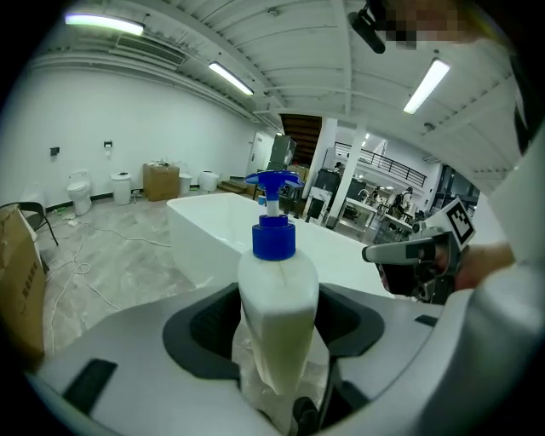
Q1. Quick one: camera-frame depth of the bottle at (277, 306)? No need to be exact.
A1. I'd estimate 0.1 metres.

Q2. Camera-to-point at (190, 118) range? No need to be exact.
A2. The point at (190, 118) sits about 2.4 metres away.

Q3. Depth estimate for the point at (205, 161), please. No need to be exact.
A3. It's about 3.4 metres away.

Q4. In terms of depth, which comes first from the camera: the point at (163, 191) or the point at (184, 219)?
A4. Closer: the point at (184, 219)

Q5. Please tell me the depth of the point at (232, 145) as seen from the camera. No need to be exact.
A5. It's 4.0 metres away.

